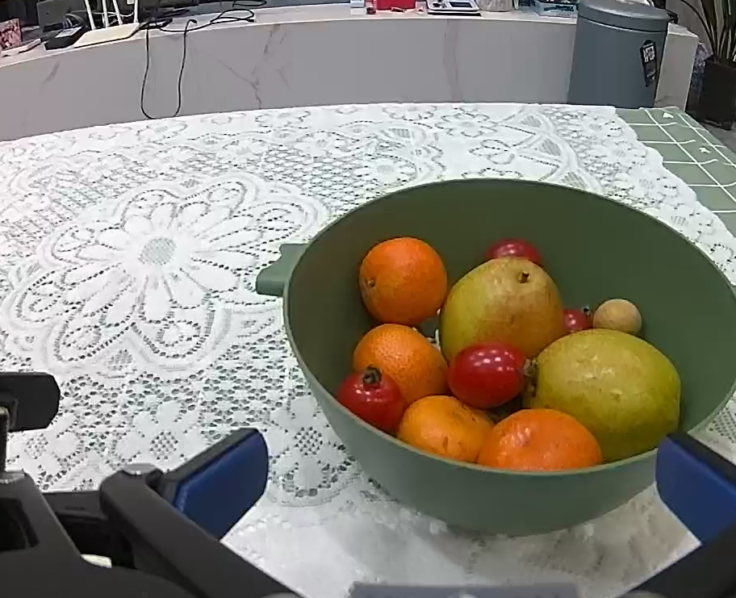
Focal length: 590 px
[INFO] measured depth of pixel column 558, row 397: 23.5 cm
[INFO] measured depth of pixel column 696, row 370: 24.1 cm
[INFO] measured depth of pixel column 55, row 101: 161.0 cm
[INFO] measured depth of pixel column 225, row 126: 62.7 cm
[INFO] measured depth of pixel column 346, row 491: 26.2 cm
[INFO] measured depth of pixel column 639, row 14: 130.1 cm
